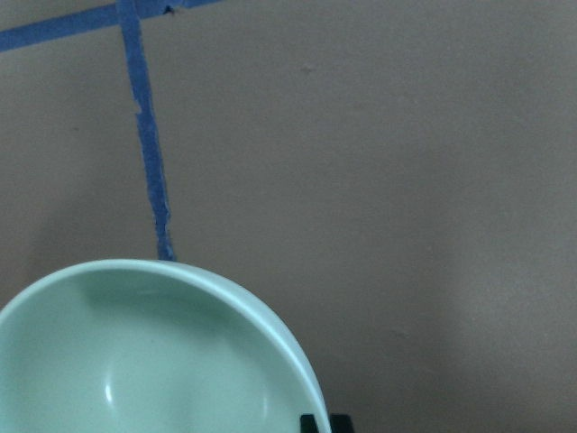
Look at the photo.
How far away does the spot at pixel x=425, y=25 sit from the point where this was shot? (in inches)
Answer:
6.8 inches
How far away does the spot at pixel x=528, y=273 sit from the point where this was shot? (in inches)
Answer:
7.0 inches
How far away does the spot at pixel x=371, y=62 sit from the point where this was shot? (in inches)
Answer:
7.0 inches
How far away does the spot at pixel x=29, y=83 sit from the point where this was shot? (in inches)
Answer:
8.2 inches
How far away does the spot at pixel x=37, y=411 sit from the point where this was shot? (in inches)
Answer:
7.1 inches
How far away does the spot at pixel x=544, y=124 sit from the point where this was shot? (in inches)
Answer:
6.7 inches
